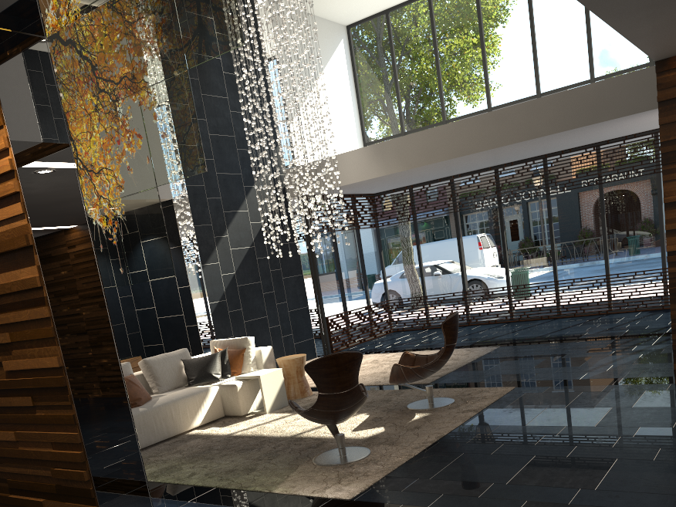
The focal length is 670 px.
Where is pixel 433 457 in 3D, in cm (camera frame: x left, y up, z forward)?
(-74, -155, 496)

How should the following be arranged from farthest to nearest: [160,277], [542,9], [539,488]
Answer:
[542,9], [160,277], [539,488]

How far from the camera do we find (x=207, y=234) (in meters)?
10.0

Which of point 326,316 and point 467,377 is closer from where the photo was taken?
point 467,377

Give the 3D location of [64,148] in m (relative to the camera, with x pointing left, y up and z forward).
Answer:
(1.29, 0.48, 3.32)

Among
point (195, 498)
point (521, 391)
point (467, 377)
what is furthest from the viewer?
point (467, 377)

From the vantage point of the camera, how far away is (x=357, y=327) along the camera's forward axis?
1288 centimetres

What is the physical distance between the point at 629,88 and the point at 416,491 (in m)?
6.68

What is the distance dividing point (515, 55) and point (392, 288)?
466 centimetres

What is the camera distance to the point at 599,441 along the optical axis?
473 centimetres

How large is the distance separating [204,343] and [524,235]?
6.05m

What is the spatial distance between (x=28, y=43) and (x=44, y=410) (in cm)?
169

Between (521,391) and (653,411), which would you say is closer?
(653,411)

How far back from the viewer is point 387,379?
8.53 metres

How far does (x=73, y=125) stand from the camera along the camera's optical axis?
479 centimetres

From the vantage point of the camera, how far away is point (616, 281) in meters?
11.3

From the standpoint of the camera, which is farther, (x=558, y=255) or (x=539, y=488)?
(x=558, y=255)

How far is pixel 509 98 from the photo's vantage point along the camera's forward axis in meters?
12.2

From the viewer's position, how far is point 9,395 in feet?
11.1

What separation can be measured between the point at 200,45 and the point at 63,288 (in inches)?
65.5

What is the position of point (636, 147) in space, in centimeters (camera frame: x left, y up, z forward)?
(-468, 160, 1103)

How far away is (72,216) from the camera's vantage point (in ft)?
10.8

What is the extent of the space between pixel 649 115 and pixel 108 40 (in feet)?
23.9
